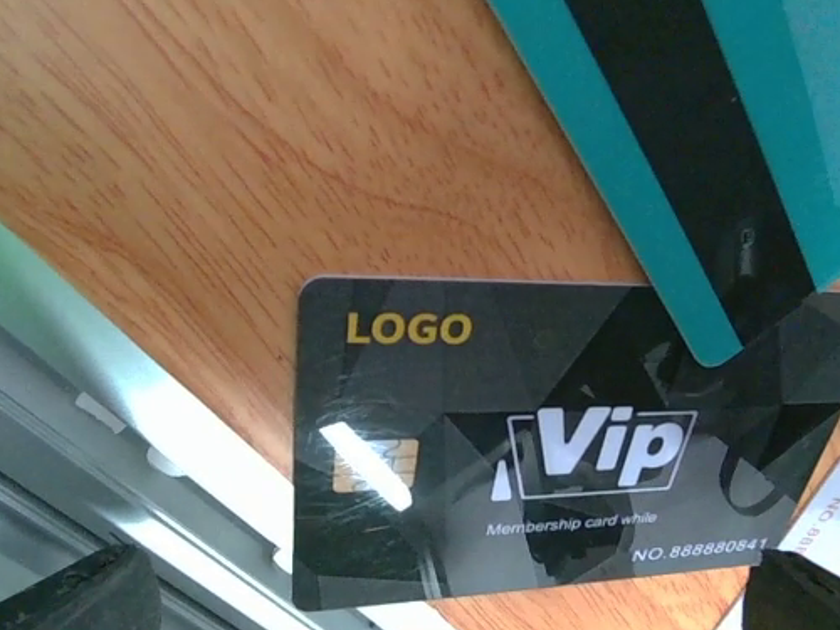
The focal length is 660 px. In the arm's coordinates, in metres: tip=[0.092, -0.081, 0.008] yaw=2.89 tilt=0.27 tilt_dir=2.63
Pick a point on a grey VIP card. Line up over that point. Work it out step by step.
Grey VIP card: at (501, 435)
Going straight down, the gripper lands at: (441, 562)
Gap right in the image ≈ 0.009 m
Gap up in the image ≈ 0.022 m
Image right, in the arm's axes = (cos(yaw), sin(yaw)) = (cos(2.89), sin(2.89)) = (-0.969, 0.249)
Image up, in the arm's axes = (-sin(yaw), cos(yaw)) = (-0.249, -0.969)
Move = gap right × image right + gap up × image up = 0.009 × (-0.969, 0.249) + 0.022 × (-0.249, -0.969) = (-0.014, -0.019) m
New position = tip + move = (0.092, -0.081) + (-0.014, -0.019) = (0.078, -0.100) m
Distance to move = √((-0.014)² + (-0.019)²) = 0.024 m
Lined up before the move (within 0.02 m)? 0.024 ≥ 0.02, so no
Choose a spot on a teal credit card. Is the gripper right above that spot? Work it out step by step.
Teal credit card: at (765, 115)
Going straight down, the gripper lands at: (441, 562)
Gap right in the image ≈ 0.038 m
Gap up in the image ≈ 0.064 m
Image right, in the arm's axes = (cos(yaw), sin(yaw)) = (cos(2.89), sin(2.89)) = (-0.969, 0.249)
Image up, in the arm's axes = (-sin(yaw), cos(yaw)) = (-0.249, -0.969)
Move = gap right × image right + gap up × image up = 0.038 × (-0.969, 0.249) + 0.064 × (-0.249, -0.969) = (-0.053, -0.053) m
New position = tip + move = (0.092, -0.081) + (-0.053, -0.053) = (0.039, -0.134) m
Distance to move = √((-0.053)² + (-0.053)²) = 0.075 m
Lined up (within 0.02 m)? 0.075 ≥ 0.02, so no
